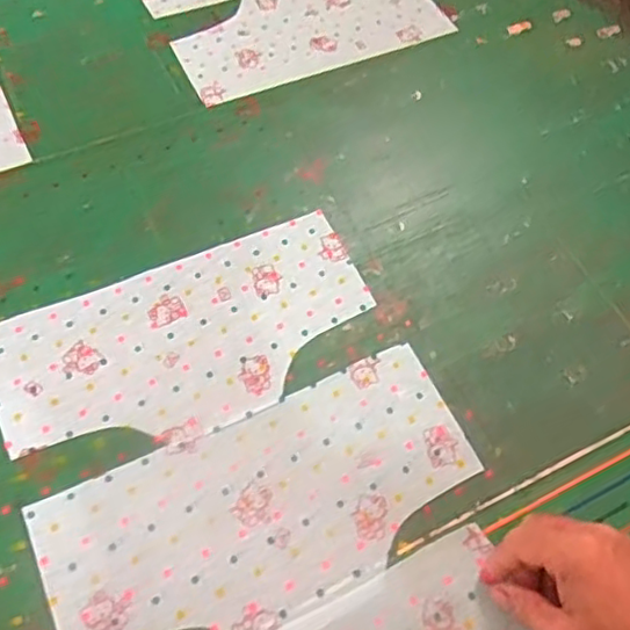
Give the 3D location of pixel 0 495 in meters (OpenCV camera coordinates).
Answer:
(-0.233, 0.134, 0.532)

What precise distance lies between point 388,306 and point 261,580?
10.00 inches

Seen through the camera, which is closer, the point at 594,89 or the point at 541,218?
the point at 541,218

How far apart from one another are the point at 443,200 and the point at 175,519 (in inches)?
15.72

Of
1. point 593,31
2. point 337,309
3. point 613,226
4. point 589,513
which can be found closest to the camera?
point 589,513

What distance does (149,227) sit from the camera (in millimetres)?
671

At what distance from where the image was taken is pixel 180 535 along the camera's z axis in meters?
0.525

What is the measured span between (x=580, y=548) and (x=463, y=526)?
0.103 metres

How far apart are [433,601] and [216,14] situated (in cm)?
69.4

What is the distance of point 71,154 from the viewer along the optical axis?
0.715 metres

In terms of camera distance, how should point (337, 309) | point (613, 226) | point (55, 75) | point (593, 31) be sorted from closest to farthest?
point (337, 309)
point (613, 226)
point (55, 75)
point (593, 31)

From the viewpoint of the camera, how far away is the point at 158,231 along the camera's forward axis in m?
0.670

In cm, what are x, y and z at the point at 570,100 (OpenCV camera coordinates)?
(29.3, -24.6, 79.9)

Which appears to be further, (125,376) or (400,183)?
(400,183)

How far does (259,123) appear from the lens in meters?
0.752

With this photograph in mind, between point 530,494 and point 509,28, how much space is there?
585 mm

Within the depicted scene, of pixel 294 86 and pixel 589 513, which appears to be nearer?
pixel 589 513

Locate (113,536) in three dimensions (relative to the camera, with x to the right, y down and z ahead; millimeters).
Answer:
(-146, 160, 521)

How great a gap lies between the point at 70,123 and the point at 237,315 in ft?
0.991

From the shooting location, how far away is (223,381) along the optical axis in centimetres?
58.8

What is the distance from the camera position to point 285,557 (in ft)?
1.712

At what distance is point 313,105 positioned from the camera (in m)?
0.772

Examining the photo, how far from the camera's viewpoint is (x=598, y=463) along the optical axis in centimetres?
57.2
